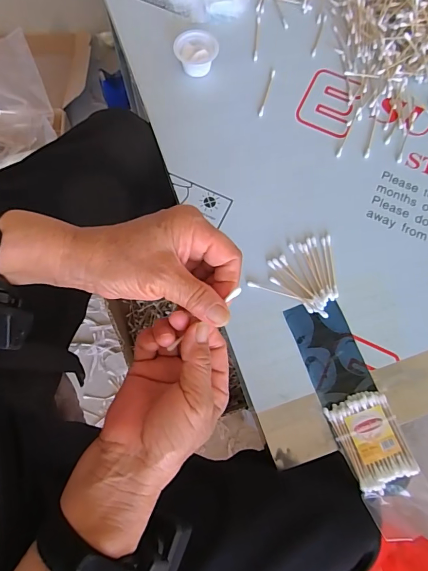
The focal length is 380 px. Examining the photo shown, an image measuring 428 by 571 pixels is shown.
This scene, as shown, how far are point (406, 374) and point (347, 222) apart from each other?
0.18m

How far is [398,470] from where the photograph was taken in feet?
1.13

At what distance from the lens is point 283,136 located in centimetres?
46.5

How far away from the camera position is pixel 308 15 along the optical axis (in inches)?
20.07

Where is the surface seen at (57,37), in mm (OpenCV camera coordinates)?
(-438, -695, 1053)

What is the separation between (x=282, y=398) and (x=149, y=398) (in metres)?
0.16

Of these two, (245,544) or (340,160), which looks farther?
(340,160)

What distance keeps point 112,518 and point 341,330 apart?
0.914 feet

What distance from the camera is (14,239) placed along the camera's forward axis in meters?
0.24

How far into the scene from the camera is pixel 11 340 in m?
0.26

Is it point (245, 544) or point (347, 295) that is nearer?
point (245, 544)

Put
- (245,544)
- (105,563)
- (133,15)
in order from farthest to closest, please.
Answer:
(133,15)
(245,544)
(105,563)

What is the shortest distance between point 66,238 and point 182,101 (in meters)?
0.32

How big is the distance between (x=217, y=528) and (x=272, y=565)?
49 mm

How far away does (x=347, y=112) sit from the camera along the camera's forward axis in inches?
18.59

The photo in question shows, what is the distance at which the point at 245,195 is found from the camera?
44.2 centimetres

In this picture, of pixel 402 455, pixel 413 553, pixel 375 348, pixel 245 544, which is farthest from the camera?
pixel 413 553

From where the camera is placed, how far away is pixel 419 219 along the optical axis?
1.435 feet

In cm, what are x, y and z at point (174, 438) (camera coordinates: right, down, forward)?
(-2.5, 9.7, 23.6)

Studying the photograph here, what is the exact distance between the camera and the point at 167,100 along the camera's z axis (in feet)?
1.58

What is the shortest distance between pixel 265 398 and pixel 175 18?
1.651ft

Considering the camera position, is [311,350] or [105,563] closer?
[105,563]

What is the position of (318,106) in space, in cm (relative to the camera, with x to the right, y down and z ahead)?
(13.2, -22.6, 47.5)
